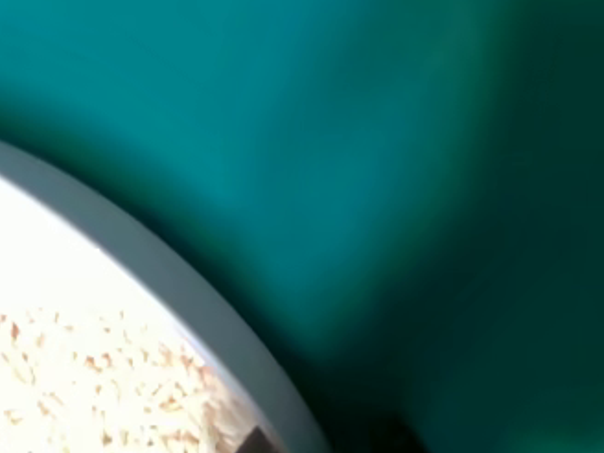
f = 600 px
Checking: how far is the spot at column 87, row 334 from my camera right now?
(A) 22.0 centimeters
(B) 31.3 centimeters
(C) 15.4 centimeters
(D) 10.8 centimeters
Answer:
D
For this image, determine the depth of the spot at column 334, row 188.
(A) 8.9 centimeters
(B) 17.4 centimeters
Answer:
A
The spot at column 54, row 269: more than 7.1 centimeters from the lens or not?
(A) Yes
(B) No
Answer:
A
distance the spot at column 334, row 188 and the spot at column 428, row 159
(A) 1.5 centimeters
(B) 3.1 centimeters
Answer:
A
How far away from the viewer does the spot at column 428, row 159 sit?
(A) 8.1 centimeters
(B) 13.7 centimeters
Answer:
A
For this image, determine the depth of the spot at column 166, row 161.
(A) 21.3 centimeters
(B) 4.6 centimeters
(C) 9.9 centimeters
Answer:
C
